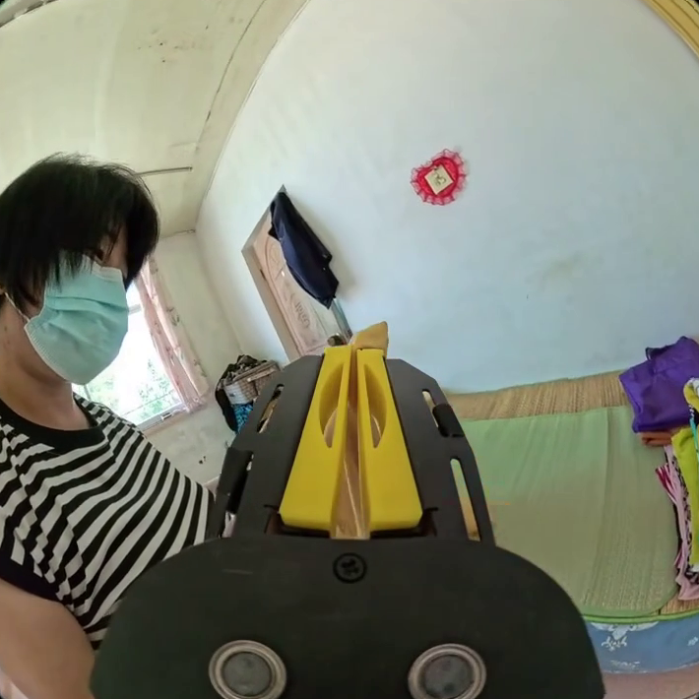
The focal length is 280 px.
<question>is the spot at 203,316 closer than 2000 millimetres to the camera
A) Yes B) No</question>
<answer>B</answer>
<question>What distance is the spot at 476,159 from the camera at?
A) 2037 millimetres B) 989 millimetres C) 4195 millimetres D) 480 millimetres</question>
<answer>B</answer>
<question>distance camera the spot at 454,198
A) 1149 millimetres B) 2508 millimetres</question>
<answer>A</answer>
<question>Compute the depth of the spot at 399,226 in camera coordinates.
A) 1427 millimetres B) 728 millimetres</question>
<answer>A</answer>
<question>What distance is there between the spot at 454,198 and the spot at 203,316?
A) 3581 millimetres B) 6517 millimetres C) 1968 millimetres D) 1081 millimetres</question>
<answer>A</answer>
<question>Which one is closer to the lens, the spot at 555,415 or the spot at 425,340, in this image?
A) the spot at 555,415 B) the spot at 425,340</question>
<answer>A</answer>
<question>What's the distance to the spot at 588,389 from the camera position?
A) 204 millimetres B) 433 millimetres C) 919 millimetres</question>
<answer>C</answer>
